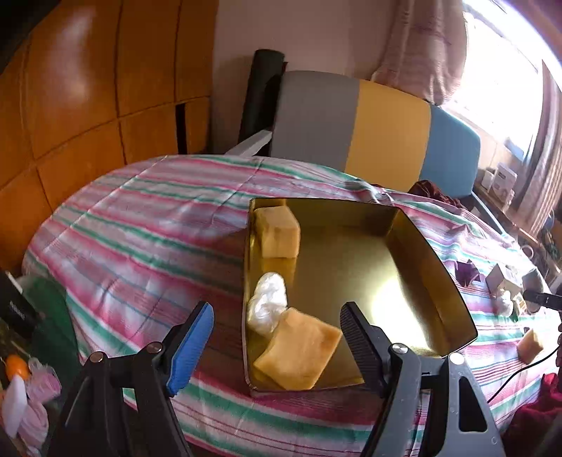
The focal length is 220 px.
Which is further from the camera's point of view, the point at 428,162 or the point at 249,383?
the point at 428,162

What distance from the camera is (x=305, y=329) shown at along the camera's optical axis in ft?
0.592

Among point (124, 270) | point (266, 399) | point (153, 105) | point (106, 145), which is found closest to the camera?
point (266, 399)

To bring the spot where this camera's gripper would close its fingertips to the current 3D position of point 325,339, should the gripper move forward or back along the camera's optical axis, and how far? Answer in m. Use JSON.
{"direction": "forward", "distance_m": 0.046}

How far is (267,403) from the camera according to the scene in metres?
0.159

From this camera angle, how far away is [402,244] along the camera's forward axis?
0.333m

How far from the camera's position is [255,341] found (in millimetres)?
202

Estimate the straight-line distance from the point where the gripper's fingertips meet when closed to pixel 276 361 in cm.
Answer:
7.0

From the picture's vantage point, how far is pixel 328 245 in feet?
1.085

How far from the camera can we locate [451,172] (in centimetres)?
76.1

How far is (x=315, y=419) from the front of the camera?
147mm

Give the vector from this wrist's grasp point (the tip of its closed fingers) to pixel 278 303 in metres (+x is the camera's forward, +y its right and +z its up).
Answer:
(0.083, 0.003, -0.024)

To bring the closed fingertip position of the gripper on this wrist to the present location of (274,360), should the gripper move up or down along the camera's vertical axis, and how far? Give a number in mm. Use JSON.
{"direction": "down", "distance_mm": 62}

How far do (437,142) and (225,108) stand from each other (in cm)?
121.9

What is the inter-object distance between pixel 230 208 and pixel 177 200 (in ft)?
0.394

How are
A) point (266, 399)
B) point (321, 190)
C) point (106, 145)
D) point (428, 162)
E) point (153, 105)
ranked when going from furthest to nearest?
point (428, 162)
point (153, 105)
point (106, 145)
point (321, 190)
point (266, 399)

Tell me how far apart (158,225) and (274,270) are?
8.76 inches

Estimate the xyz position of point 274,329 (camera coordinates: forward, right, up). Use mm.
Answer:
(190, -1, -77)

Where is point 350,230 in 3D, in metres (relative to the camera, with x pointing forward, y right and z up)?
(0.364, 0.129, 0.027)

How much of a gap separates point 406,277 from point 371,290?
0.077 m

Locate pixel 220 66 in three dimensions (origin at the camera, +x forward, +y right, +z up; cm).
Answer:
(94.8, -34.1, 109.5)

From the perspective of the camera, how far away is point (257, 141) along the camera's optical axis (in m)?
0.787

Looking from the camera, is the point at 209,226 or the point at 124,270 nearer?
the point at 124,270

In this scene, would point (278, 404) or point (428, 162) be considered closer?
point (278, 404)

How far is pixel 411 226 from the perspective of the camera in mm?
310

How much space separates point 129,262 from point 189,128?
38.61 inches

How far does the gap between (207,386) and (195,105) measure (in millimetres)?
1255
